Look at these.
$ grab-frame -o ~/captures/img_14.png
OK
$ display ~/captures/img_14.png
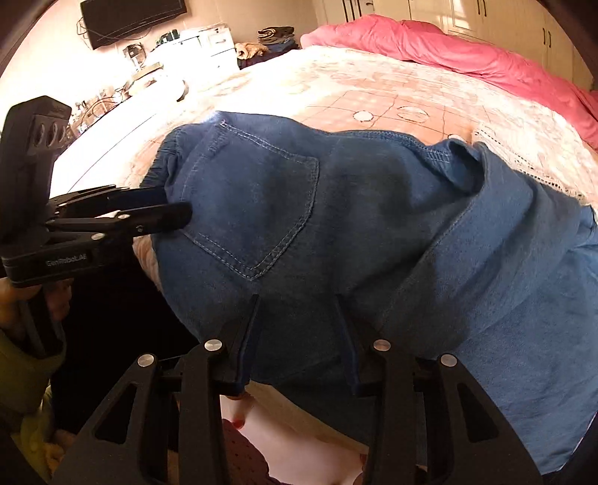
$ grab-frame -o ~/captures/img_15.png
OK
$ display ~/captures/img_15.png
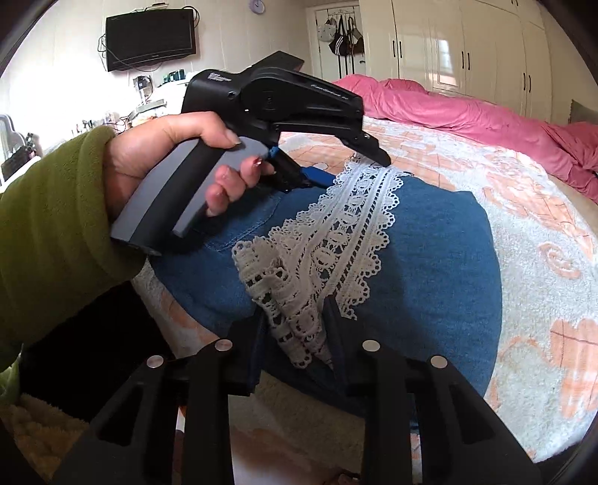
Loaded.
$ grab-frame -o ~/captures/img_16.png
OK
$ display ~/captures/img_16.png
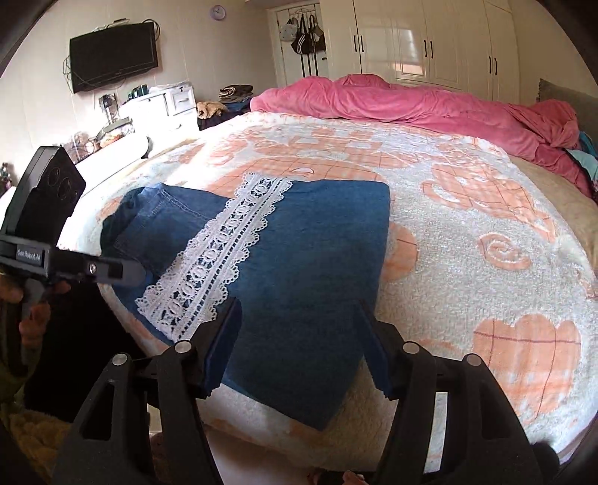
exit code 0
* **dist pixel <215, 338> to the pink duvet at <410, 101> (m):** 0.899
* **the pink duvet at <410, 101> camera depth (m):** 0.631
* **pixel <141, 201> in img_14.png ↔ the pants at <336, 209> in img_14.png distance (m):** 0.157
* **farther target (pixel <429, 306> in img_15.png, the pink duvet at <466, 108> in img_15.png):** pink duvet at <466, 108> in img_15.png
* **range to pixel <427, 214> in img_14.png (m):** 0.109
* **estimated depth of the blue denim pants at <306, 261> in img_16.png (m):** 0.179
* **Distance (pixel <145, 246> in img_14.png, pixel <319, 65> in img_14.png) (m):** 0.587
